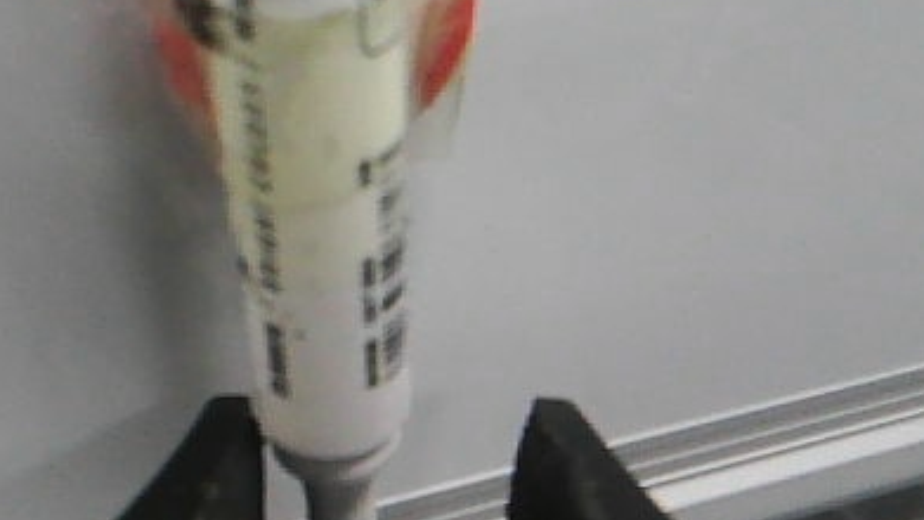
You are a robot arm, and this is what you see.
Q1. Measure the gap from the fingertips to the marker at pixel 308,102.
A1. Around 4.5 cm, I'd say.

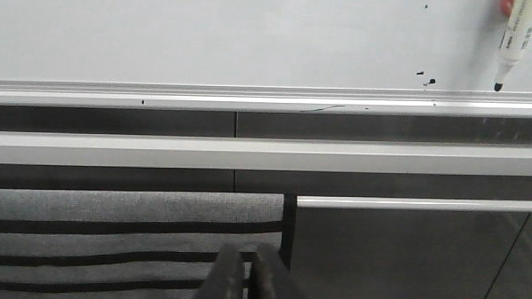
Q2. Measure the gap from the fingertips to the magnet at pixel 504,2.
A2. Around 26.5 cm, I'd say.

